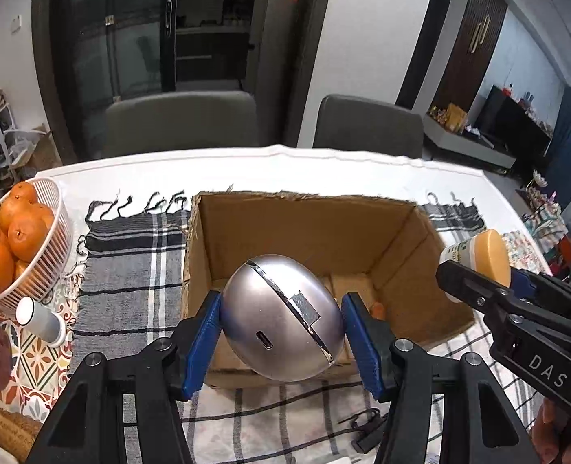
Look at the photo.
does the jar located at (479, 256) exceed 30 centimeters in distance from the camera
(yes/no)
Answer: no
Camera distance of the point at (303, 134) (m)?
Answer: ~1.444 meters
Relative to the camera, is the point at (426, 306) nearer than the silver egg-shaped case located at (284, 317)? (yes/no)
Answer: no
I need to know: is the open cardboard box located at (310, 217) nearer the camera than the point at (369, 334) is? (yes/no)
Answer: no
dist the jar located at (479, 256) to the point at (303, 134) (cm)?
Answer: ~146.8 centimeters
